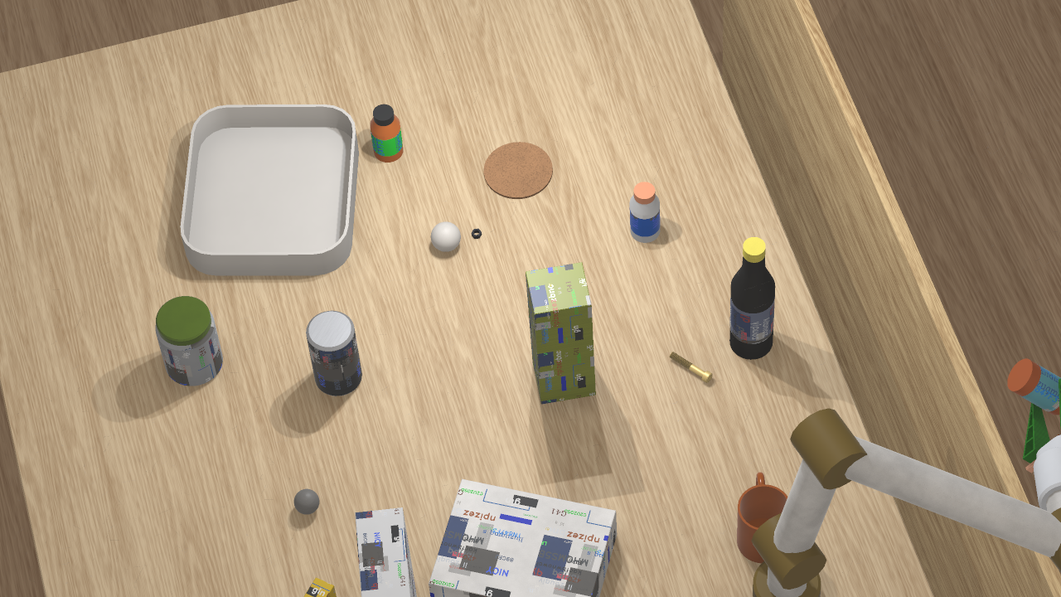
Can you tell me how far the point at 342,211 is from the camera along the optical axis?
4.26 metres

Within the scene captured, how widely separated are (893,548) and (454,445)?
0.61 meters

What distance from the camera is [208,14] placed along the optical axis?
552.9 cm

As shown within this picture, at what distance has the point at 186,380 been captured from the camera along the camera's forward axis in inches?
160.93

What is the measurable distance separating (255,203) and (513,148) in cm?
38.3

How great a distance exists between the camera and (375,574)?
3.66 metres

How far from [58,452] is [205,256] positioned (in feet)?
1.15

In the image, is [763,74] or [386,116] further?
[763,74]

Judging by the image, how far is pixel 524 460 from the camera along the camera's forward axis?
13.174ft

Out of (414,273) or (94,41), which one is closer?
(414,273)

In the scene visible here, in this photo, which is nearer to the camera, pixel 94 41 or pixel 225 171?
pixel 225 171

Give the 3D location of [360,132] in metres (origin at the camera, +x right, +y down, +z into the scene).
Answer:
(-0.251, -0.244, 4.343)

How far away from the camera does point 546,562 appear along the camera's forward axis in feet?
12.63

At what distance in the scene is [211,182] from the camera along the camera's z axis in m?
4.30

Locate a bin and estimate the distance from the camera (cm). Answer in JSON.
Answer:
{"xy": [270, 190], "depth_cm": 428.7}

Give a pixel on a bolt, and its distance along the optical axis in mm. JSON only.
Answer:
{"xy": [692, 367], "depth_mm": 4073}

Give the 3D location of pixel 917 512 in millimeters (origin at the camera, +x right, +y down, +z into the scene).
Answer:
(572, 317, 4369)

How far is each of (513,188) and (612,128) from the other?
17.9 cm

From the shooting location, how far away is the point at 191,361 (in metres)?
4.05
